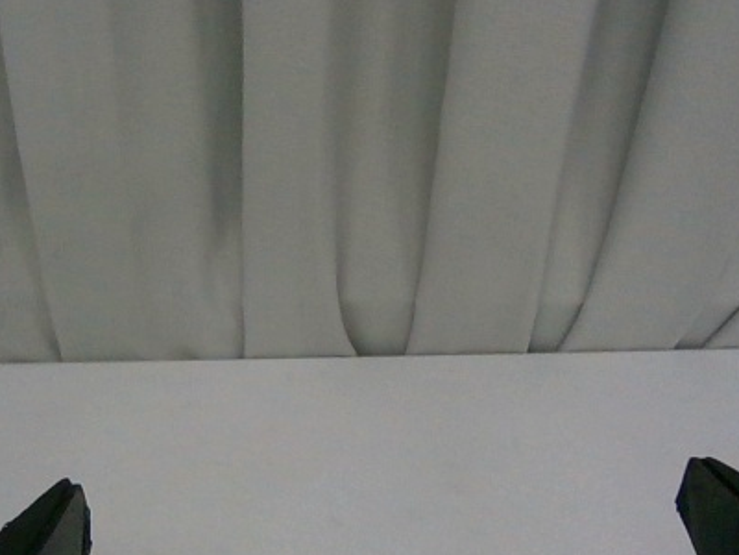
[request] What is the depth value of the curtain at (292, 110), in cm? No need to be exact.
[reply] 43
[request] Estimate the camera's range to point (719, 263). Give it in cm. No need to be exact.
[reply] 54
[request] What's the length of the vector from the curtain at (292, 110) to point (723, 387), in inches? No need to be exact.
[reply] 15
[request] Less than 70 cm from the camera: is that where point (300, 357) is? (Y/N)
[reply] Y
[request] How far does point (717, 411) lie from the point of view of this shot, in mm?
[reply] 548
